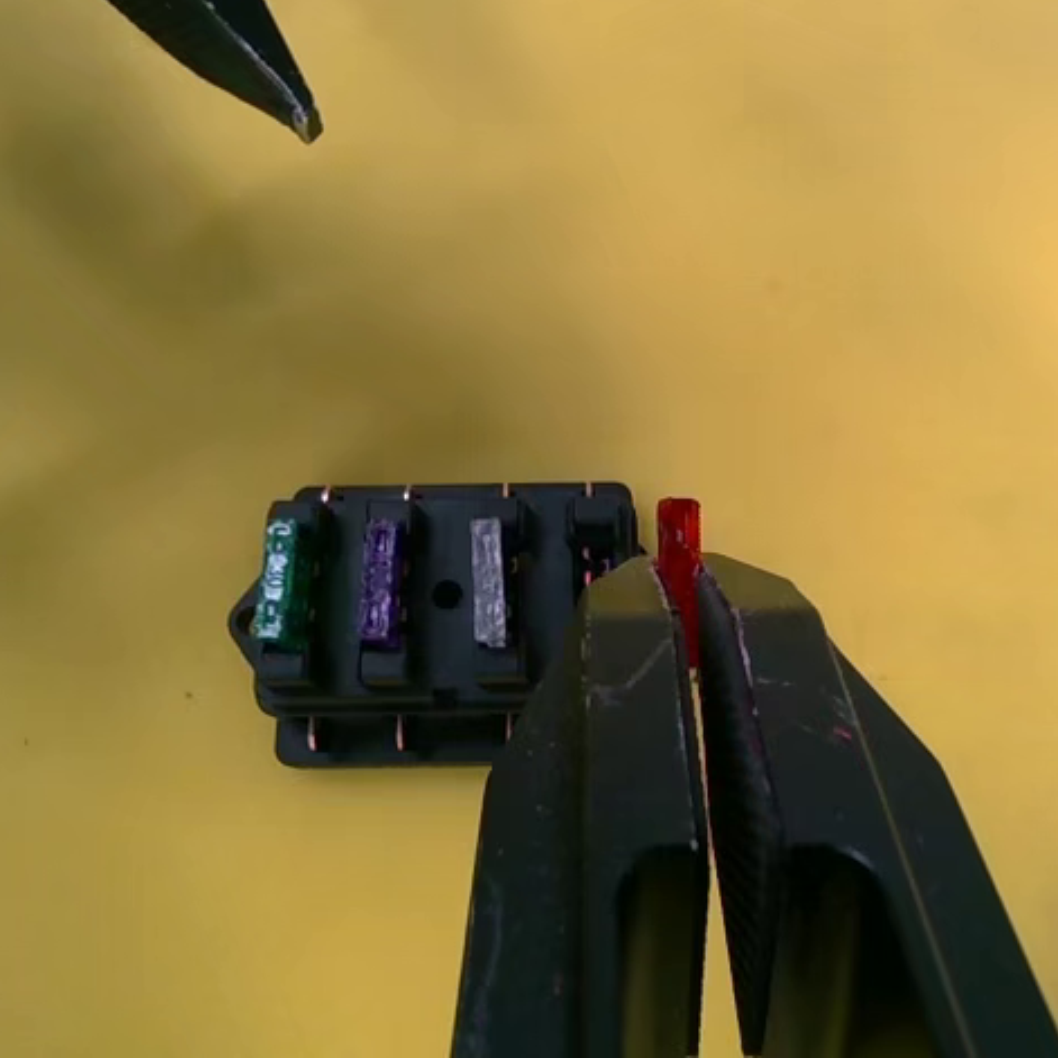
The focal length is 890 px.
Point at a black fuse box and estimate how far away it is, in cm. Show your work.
Pixel: (427, 598)
Edges: (434, 487), (438, 763)
Apparent size = sqrt((438 - 434)^2 + (763 - 487)^2) = 276 px
Actual size ≈ 4.7 cm
Distance from the camera = focal length * actual size / apparent size = 890 * 4.7 / 276 = 15.2 cm
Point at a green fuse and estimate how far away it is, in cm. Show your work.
Pixel: (281, 609)
Edges: (276, 646), (292, 519)
Apparent size = sqrt((292 - 276)^2 + (646 - 519)^2) = 128 px
Actual size ≈ 2.0 cm
Distance from the camera = focal length * actual size / apparent size = 890 * 2.0 / 128 = 13.9 cm
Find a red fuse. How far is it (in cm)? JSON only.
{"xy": [677, 517], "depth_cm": 10.4}
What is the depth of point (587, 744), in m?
0.065
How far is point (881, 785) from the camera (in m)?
0.063
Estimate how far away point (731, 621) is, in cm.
7.7
